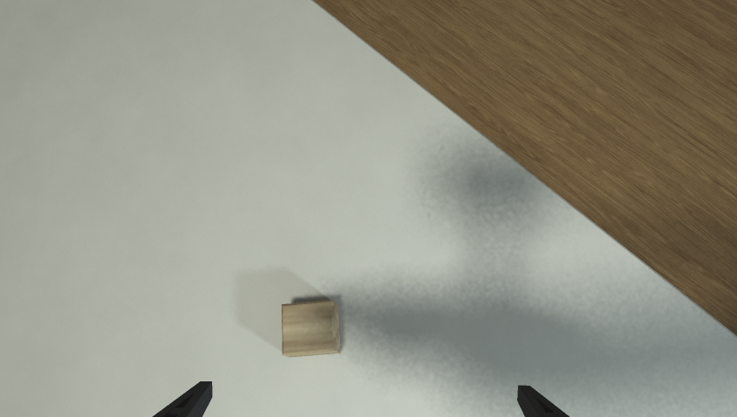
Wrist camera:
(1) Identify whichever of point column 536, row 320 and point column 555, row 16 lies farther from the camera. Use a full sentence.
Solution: Of point column 536, row 320 and point column 555, row 16, the one with the larger depth is point column 555, row 16.
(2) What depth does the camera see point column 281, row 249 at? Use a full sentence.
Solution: The distance between the lens and point column 281, row 249 is 36.3 cm.
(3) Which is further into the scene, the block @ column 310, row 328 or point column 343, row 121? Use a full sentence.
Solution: In this photo, of the block @ column 310, row 328 and point column 343, row 121, the more distant one is point column 343, row 121.
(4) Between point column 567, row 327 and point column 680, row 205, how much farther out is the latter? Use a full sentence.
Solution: Along the optical axis, point column 680, row 205 is offset behind point column 567, row 327 by 74.7 cm.
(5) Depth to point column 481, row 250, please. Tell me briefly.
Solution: Point column 481, row 250 sits 35.1 cm from the camera.
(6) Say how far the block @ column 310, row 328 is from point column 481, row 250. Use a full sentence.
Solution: The distance of the block @ column 310, row 328 from point column 481, row 250 is about 12.2 cm.
